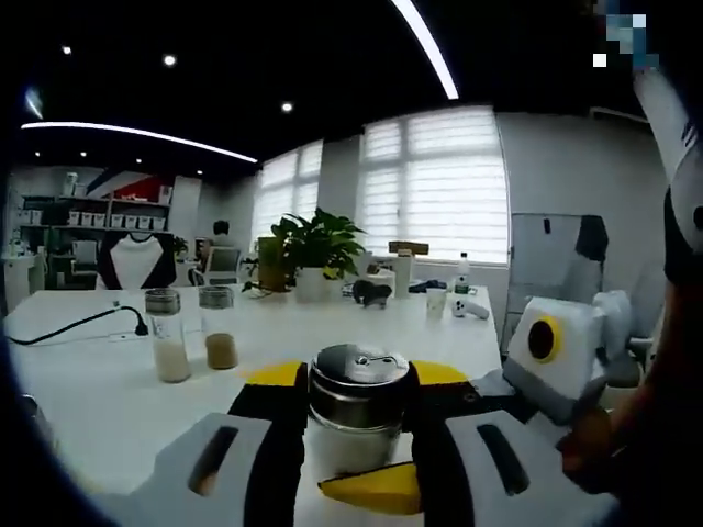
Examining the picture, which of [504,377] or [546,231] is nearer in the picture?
[504,377]

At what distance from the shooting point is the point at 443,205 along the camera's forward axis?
2.139m

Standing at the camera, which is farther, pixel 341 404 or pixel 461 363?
pixel 461 363

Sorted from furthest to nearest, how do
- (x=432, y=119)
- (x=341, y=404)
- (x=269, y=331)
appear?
(x=432, y=119) > (x=269, y=331) > (x=341, y=404)

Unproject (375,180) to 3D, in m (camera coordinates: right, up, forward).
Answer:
(0.187, 0.944, 2.572)

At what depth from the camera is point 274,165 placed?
145.89 inches

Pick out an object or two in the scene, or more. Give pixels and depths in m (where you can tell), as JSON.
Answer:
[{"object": "potted plant", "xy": [314, 247], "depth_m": 0.854}, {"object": "white table", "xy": [88, 394]}, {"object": "seasoning bottle", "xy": [354, 422], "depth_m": 0.080}, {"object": "black cable", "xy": [79, 323]}]

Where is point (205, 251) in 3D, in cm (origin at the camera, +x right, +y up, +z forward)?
(-166.9, 10.5, 211.5)

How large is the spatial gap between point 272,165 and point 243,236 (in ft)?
4.897

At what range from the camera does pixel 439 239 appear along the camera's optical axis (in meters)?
2.157

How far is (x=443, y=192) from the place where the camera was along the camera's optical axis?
2.138 m

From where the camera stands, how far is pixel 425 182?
224.1cm

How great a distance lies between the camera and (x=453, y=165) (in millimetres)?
2071

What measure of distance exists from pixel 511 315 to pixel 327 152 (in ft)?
9.635

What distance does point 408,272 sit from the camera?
1.028 metres

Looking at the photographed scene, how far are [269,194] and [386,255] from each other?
2.482 meters

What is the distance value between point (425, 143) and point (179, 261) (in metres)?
3.182

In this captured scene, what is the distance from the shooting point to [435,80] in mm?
1897
